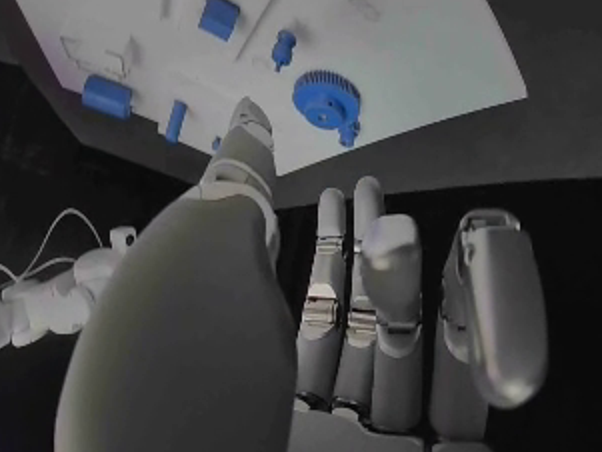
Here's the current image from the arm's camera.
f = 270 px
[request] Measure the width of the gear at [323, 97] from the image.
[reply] 5.7 cm.
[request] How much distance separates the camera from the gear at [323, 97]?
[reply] 19.9 cm.
